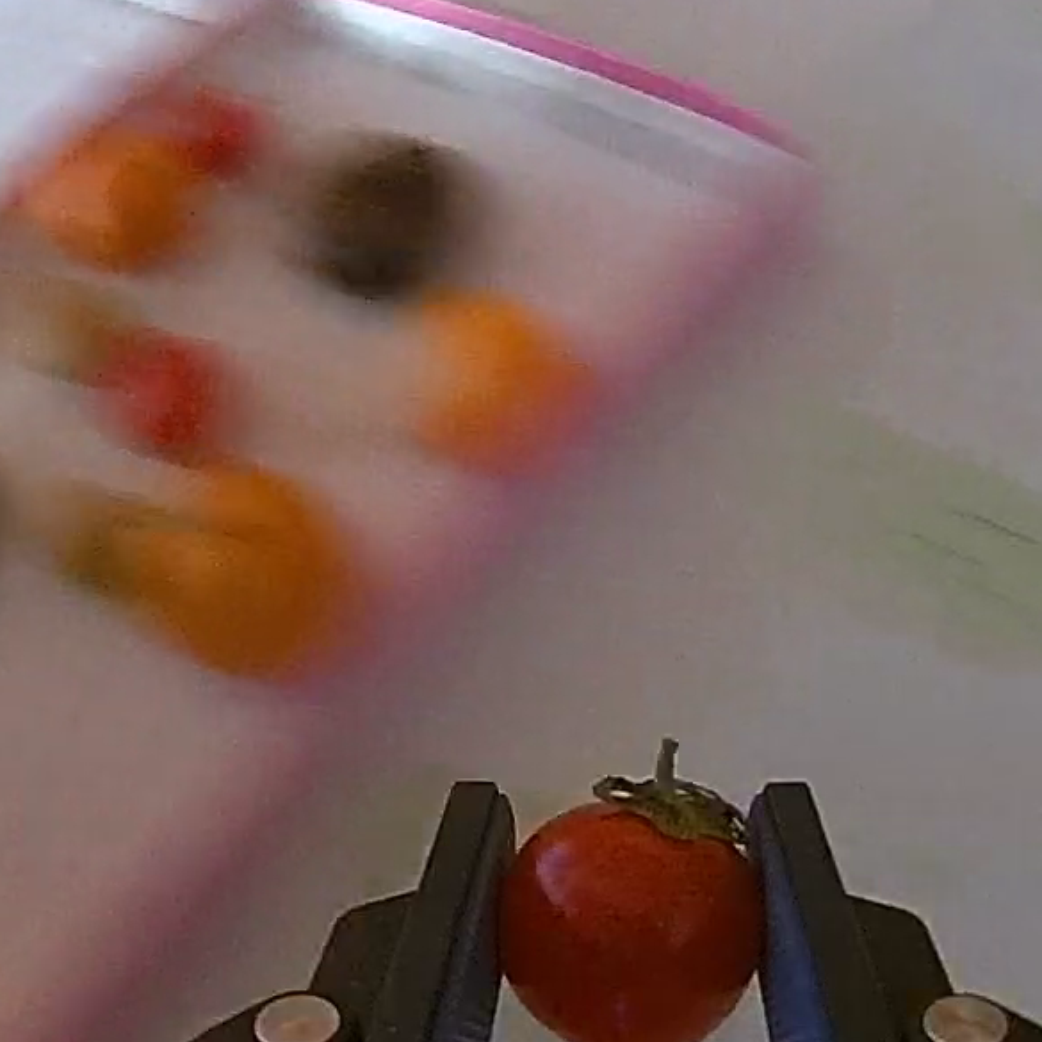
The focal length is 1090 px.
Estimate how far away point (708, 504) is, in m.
0.242
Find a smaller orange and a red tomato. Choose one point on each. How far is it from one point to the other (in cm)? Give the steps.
Smaller orange: pixel (496, 392), depth ≈ 22.4 cm
Red tomato: pixel (634, 898), depth ≈ 10.1 cm
Gap in the image plane ≈ 6.9 cm
Depth gap = 22.4 - 10.1 = 12.3 cm
Total distance = sqrt(gap in the image plane^2 + depth gap^2) = sqrt(6.9^2 + 12.3^2) = 14.1 cm
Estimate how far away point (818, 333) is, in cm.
26.5
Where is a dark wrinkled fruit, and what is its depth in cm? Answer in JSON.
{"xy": [387, 207], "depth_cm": 25.6}
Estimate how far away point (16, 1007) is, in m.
0.186
